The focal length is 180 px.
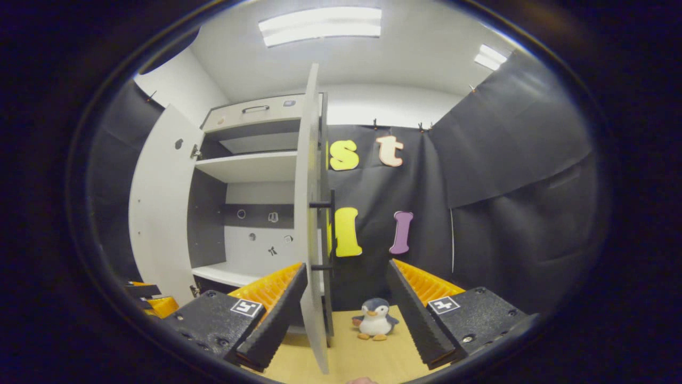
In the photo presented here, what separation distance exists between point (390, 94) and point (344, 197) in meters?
1.401

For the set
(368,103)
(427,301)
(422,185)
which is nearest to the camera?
(427,301)

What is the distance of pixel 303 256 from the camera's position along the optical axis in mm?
179

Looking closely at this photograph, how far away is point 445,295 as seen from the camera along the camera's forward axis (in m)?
0.076

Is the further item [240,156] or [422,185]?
[422,185]

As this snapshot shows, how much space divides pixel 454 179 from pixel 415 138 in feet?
1.421

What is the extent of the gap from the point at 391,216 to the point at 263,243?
0.695 m

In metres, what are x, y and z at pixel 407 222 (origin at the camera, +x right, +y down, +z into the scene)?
(0.381, 0.173, 0.940)

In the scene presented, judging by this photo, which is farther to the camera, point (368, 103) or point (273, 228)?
point (368, 103)

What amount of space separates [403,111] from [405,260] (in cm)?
138.3

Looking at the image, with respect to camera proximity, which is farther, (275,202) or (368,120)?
(368,120)

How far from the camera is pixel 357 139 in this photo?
3.635 feet

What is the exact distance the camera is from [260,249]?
67.2cm

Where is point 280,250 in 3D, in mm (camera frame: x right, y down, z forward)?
(-268, 272, 680)

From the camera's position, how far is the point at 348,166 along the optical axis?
40.07 inches

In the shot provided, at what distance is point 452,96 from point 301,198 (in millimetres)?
2597

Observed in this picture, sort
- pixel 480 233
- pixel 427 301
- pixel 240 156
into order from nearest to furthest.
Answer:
pixel 427 301, pixel 240 156, pixel 480 233

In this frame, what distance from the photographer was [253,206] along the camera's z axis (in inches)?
27.77

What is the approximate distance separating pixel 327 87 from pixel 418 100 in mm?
1001

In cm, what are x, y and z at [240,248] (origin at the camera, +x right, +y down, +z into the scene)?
(-46.9, 27.7, 66.0)

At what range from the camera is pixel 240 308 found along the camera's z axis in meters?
0.060

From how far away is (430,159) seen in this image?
3.320 ft

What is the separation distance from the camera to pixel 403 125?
45.93 inches
